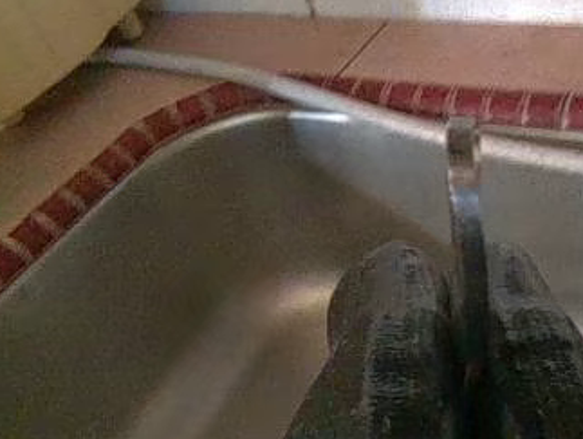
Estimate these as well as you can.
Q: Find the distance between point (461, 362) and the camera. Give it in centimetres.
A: 7.4cm
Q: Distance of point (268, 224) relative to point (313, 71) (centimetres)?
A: 9.5cm
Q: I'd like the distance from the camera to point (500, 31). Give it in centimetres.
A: 37.9cm
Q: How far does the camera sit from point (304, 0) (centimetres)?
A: 45.6cm
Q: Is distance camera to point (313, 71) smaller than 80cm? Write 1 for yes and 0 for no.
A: 1
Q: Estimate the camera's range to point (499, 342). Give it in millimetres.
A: 71mm
